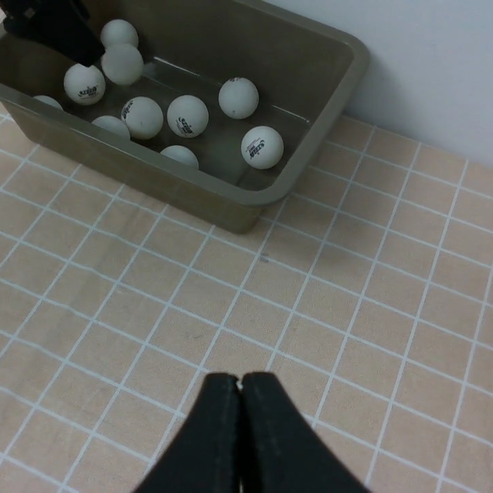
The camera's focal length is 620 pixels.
Q1. What's the distance from my viewpoint to the ball at <237, 94> (inches)?
A1. 24 inches

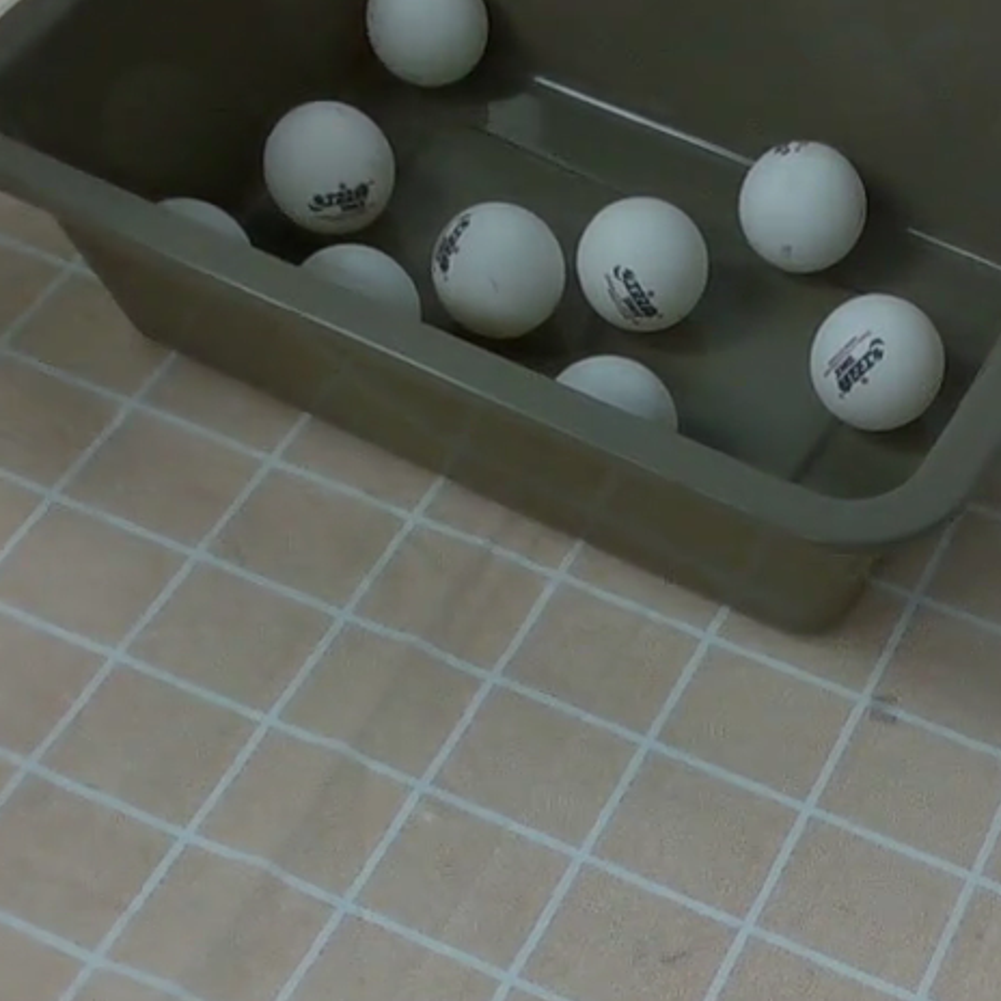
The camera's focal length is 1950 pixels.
Q2. What's the distance from my viewpoint to the ball at <641, 242> (inches)?
A2. 23 inches

